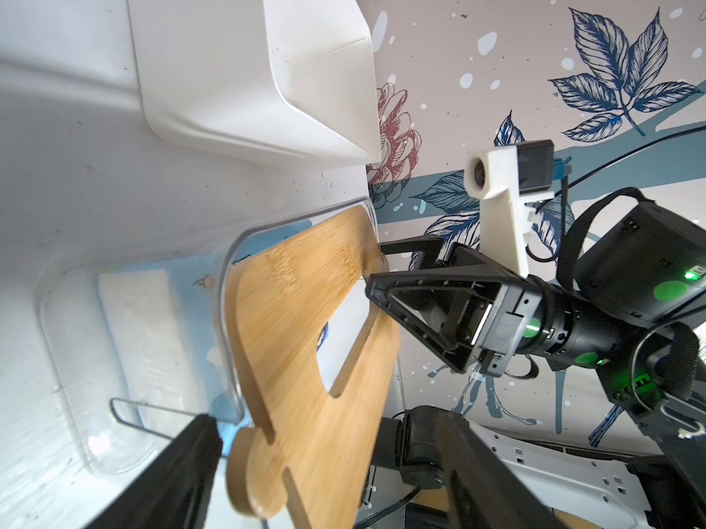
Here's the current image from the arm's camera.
Q: The surface at (164, 454) and the surface at (475, 311): how much farther off is the second one?
A: ~11.7 centimetres
Q: Can you tell how far the surface at (330, 293) is from the camera?
A: ~14.9 centimetres
Q: which one is more distant the surface at (621, 100) or the surface at (458, 471)
A: the surface at (621, 100)
Q: From the camera, how far is the surface at (148, 66)?
A: ~16.0 centimetres
Q: Between the surface at (330, 293) and the surface at (621, 100), how far is it?
A: ~64.3 centimetres
